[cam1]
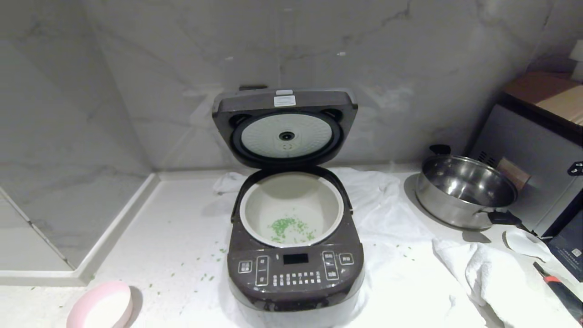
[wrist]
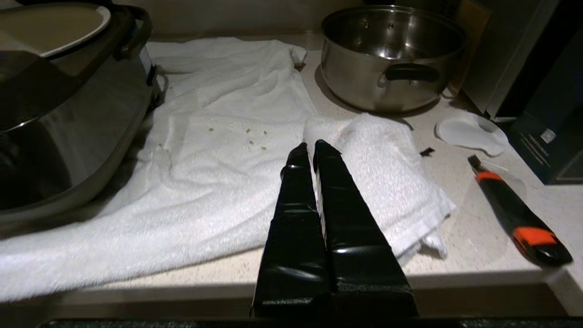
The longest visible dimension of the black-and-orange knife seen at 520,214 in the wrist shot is 6.8 in.
